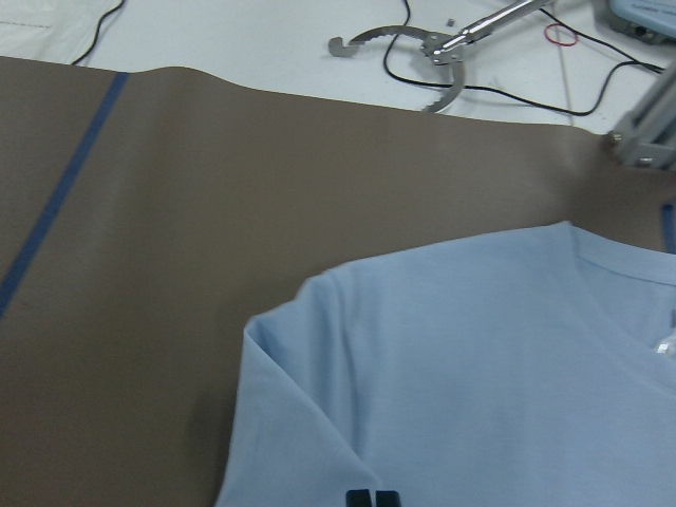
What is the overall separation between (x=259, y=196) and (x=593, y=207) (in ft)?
0.741

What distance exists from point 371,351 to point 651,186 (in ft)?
0.785

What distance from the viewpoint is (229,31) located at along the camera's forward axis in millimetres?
561

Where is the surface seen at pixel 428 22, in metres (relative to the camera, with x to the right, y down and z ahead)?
(0.109, -0.283, 0.594)

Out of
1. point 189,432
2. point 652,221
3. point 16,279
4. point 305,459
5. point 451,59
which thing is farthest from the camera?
point 451,59

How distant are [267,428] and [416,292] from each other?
12.1 centimetres

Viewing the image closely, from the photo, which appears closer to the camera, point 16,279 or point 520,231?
point 16,279

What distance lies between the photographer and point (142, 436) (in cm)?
24.2

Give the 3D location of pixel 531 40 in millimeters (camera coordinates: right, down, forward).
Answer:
(233, -260, 591)

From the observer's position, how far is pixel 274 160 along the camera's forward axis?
0.336m

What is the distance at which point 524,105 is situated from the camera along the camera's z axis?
535mm

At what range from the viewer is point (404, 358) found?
0.893ft

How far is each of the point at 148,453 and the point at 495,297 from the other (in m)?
0.208

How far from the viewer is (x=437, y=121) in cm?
36.5

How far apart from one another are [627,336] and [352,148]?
0.211 m

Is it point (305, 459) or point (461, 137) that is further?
point (461, 137)

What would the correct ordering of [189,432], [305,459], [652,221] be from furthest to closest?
1. [652,221]
2. [189,432]
3. [305,459]

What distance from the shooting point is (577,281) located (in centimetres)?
30.5

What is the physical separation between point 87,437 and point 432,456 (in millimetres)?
171

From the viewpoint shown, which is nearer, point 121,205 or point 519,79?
point 121,205

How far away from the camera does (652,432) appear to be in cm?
26.1

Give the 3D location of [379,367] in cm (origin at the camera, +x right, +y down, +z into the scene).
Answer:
(2.3, 6.1, 26.9)

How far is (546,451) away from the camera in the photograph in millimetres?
251
